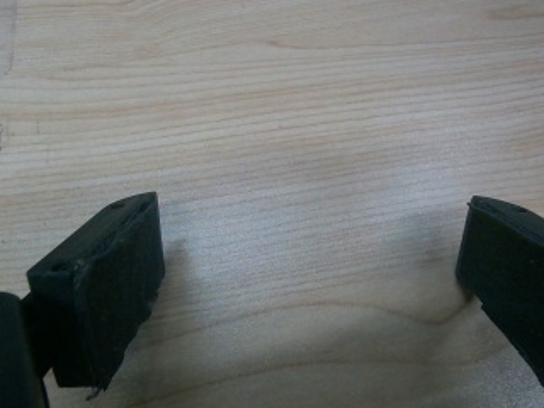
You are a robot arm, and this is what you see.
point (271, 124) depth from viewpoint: 14 cm
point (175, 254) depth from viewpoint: 12 cm
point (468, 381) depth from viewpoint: 10 cm
